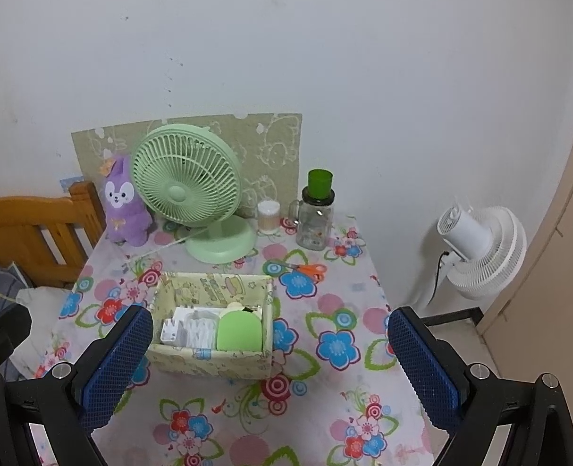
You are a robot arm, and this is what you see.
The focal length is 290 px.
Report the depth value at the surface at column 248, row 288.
Depth: 0.502m.
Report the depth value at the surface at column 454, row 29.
Depth: 0.490m.
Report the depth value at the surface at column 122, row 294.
Depth: 0.554m.
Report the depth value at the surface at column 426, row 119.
Depth: 0.652m.
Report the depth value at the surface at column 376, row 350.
Depth: 0.484m.
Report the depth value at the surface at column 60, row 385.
Depth: 0.057m.
